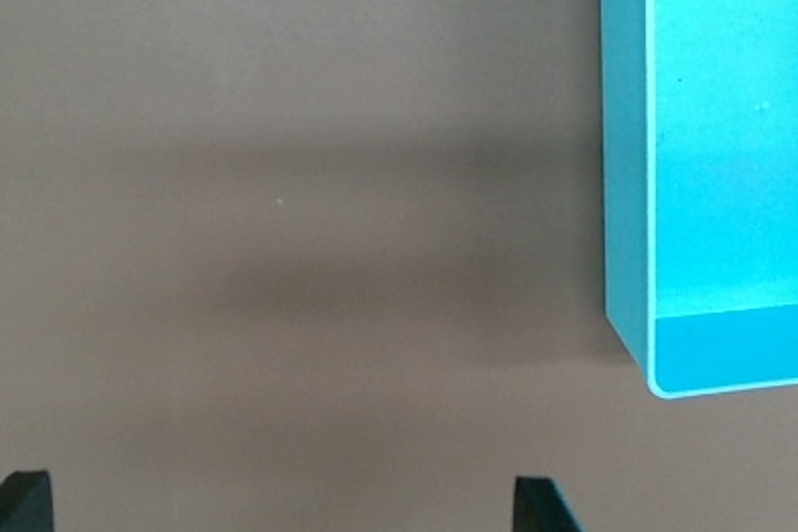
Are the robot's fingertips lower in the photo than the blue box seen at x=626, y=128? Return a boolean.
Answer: true
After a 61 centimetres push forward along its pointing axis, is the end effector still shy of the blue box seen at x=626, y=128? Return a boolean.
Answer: false
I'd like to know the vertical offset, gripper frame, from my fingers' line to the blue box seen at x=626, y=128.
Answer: up: 7.2 centimetres
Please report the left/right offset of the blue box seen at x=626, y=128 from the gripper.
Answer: right: 19.2 centimetres
